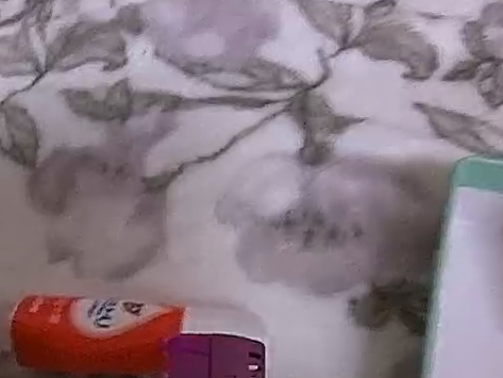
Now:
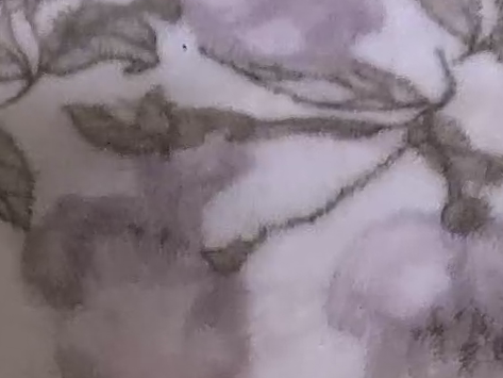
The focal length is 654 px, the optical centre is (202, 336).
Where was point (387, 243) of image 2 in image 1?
[260, 171]
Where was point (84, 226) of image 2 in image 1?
[70, 164]
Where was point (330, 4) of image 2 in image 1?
[243, 20]
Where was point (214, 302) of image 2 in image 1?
[147, 208]
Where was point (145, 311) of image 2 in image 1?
[103, 214]
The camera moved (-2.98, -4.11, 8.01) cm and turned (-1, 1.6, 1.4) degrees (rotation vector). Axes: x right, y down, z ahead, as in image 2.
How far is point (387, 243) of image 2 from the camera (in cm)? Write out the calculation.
In image 1: (260, 171)
Lens distortion: too large to triangulate
Depth by eye ≈ 14.6 cm
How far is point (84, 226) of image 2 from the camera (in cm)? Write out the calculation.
In image 1: (70, 164)
Lens distortion: too large to triangulate
Depth by eye ≈ 15.9 cm
